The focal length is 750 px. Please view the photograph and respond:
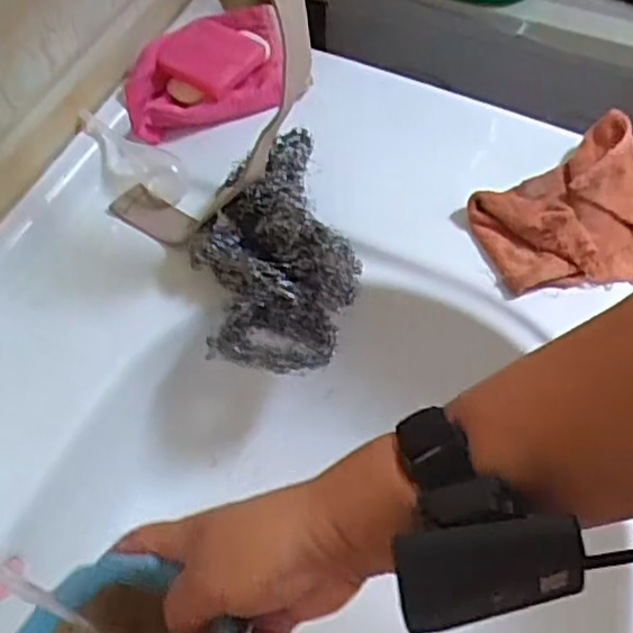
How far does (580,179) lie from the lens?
0.52 metres

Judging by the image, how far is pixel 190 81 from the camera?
0.56 m

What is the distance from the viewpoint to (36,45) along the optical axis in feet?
1.59

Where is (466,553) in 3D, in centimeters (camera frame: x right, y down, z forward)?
(5.5, 8.7, 27.7)

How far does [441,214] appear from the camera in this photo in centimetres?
69.8

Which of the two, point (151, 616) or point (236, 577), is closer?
point (236, 577)

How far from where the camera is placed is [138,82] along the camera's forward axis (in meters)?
0.56

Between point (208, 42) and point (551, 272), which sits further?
point (208, 42)

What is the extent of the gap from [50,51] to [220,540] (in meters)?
0.34

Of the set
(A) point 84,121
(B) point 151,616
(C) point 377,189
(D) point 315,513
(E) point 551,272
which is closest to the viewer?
(D) point 315,513

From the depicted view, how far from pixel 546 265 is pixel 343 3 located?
0.33m

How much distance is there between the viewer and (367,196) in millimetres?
689

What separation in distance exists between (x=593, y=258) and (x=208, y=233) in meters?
0.25

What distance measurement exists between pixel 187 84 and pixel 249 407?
0.809ft

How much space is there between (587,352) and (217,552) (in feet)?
0.60

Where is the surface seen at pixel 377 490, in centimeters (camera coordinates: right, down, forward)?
(2.6, 7.4, 32.0)

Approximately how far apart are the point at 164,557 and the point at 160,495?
0.16 metres

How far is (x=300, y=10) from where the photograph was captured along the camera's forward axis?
0.40m

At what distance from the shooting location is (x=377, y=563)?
335 millimetres

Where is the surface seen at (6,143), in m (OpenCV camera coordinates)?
(-0.204, -0.114, 0.488)

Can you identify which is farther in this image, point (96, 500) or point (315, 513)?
point (96, 500)

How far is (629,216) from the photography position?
0.50 m

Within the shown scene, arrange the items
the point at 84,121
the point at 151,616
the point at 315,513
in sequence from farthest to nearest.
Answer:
the point at 84,121 → the point at 151,616 → the point at 315,513
